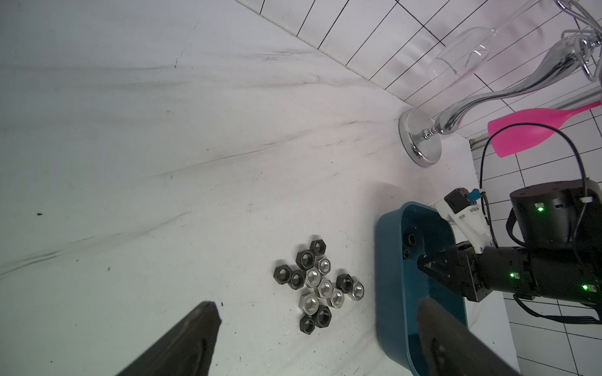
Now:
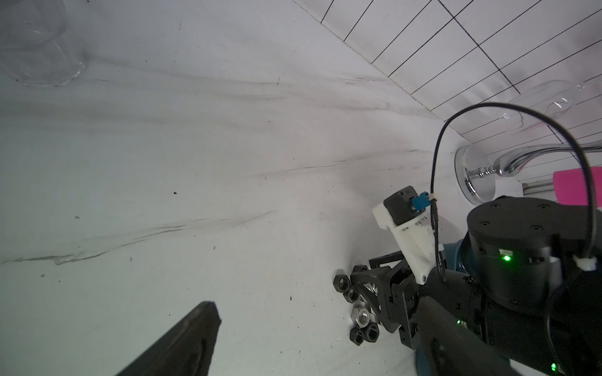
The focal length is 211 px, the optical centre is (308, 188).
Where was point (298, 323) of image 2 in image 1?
[234, 328]
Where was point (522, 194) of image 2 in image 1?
[471, 150]
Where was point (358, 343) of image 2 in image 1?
[309, 332]
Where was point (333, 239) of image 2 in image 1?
[268, 229]
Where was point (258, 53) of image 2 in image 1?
[146, 33]
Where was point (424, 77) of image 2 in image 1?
[353, 44]
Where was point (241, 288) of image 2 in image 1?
[154, 307]
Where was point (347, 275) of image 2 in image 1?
[288, 265]
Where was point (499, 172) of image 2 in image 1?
[440, 131]
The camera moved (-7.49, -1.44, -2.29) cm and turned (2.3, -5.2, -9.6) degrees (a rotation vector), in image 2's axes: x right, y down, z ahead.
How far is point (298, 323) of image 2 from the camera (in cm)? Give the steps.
In image 1: (234, 328)
Lens distortion: small, but non-square pixels can throw off triangulation
Depth ≈ 26.7 cm
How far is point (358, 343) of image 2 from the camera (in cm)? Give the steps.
In image 1: (309, 332)
Lens distortion: small, but non-square pixels can throw off triangulation
Depth ≈ 29.2 cm
